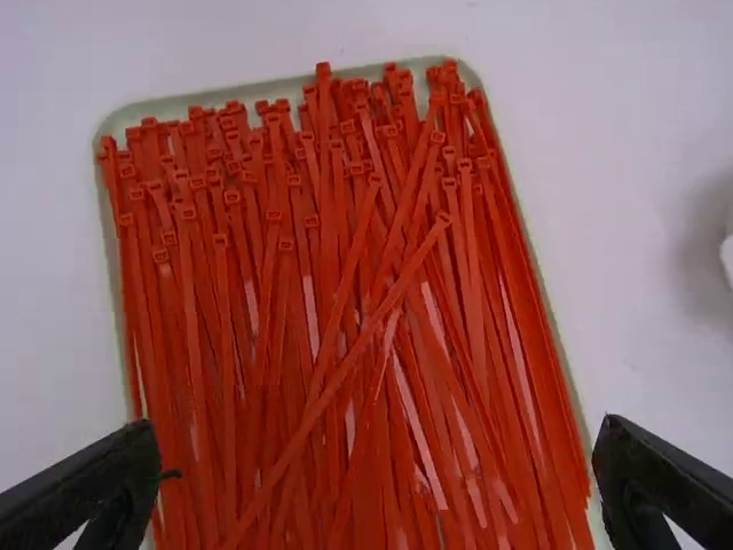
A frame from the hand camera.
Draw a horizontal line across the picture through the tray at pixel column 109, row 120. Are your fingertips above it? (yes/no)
No.
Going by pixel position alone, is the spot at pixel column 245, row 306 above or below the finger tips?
Above.
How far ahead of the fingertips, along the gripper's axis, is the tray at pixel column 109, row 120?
Around 9.3 in.
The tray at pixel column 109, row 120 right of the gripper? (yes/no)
No.
